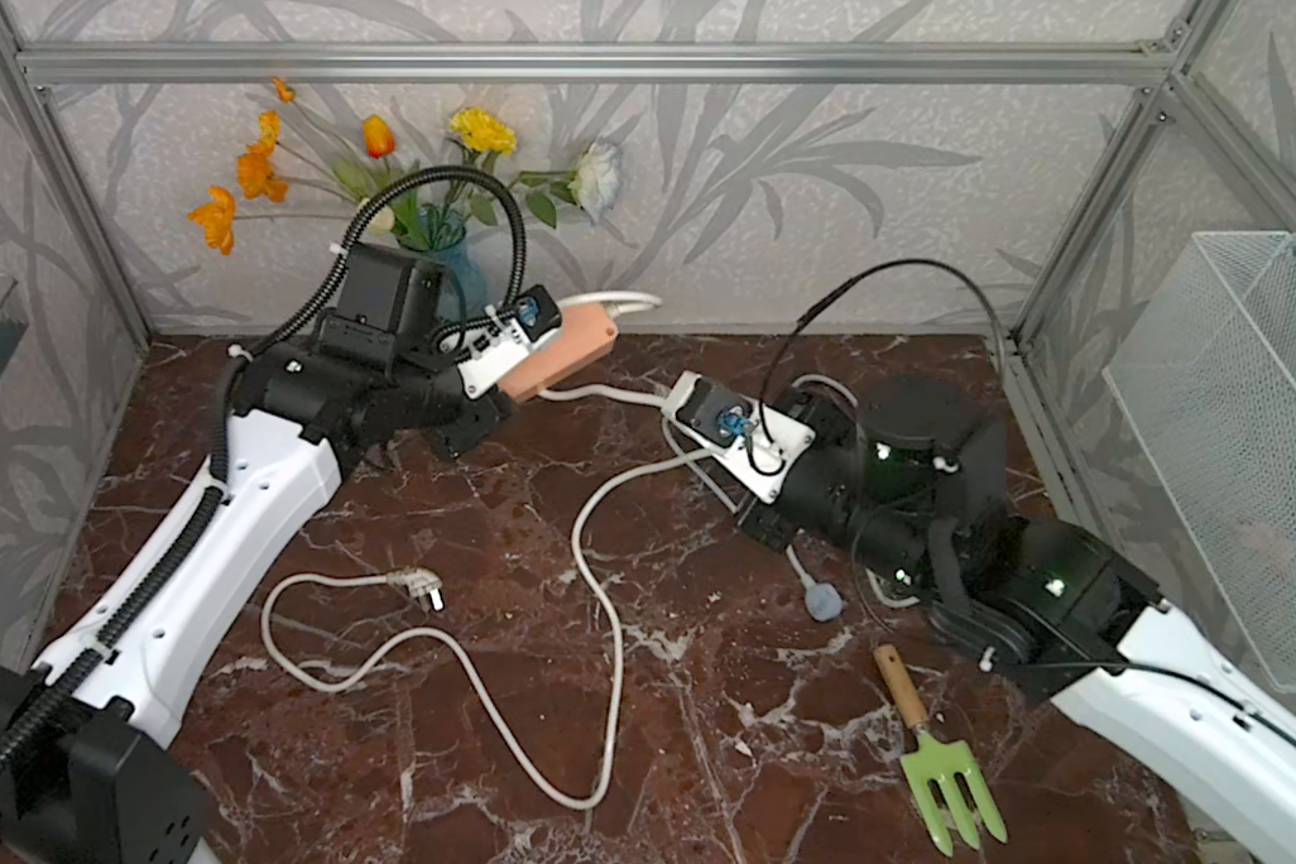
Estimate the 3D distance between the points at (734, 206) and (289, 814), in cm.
82.3
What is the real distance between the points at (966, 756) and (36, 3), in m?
1.16
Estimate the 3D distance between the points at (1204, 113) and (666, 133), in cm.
53.1
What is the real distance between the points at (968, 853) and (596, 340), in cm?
56.1
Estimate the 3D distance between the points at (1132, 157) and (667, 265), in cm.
52.9
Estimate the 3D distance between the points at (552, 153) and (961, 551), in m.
0.73
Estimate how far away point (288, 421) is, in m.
0.53
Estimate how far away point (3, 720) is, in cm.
42.7
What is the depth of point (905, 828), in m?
0.84
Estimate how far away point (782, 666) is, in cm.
94.0
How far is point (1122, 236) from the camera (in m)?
1.09
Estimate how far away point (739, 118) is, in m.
1.04
